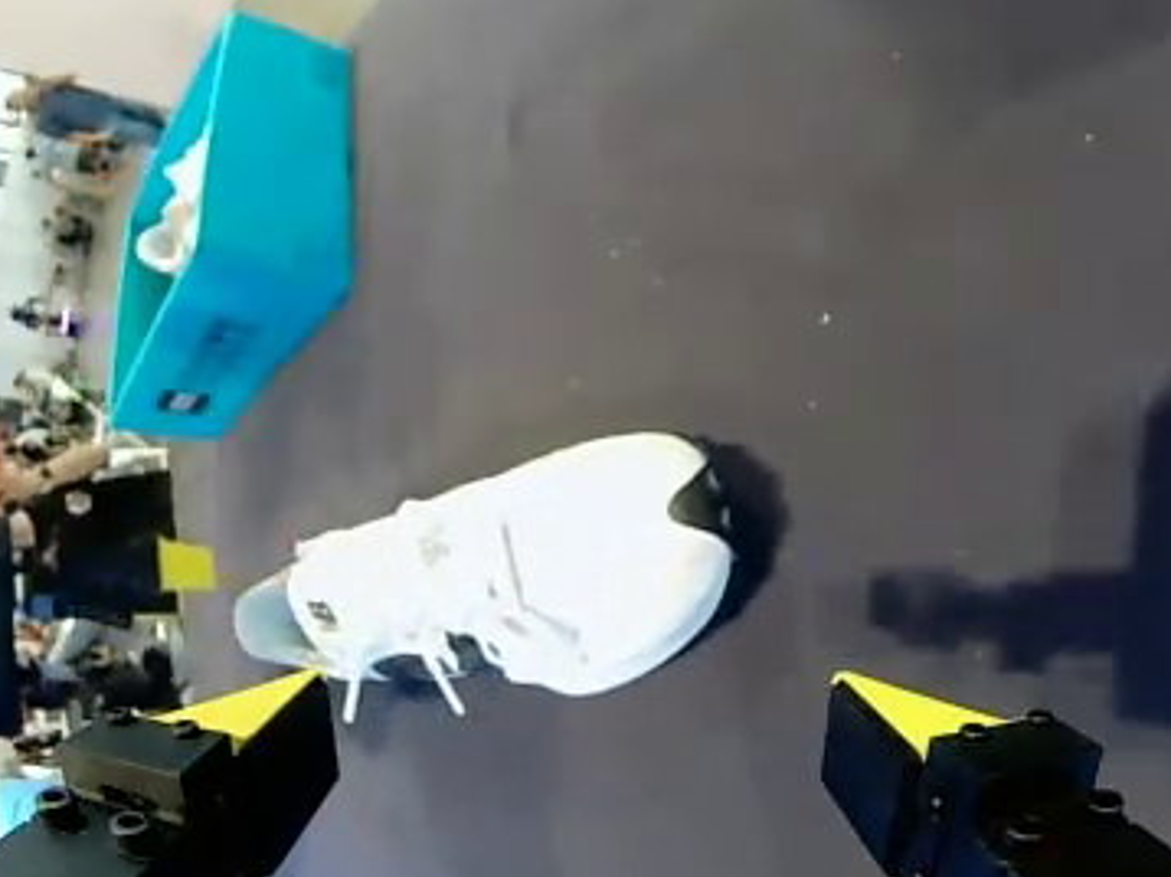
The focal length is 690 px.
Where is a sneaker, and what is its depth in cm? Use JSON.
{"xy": [518, 561], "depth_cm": 26.6}
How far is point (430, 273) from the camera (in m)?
0.450
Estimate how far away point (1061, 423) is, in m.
0.196
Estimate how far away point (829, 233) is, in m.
0.262
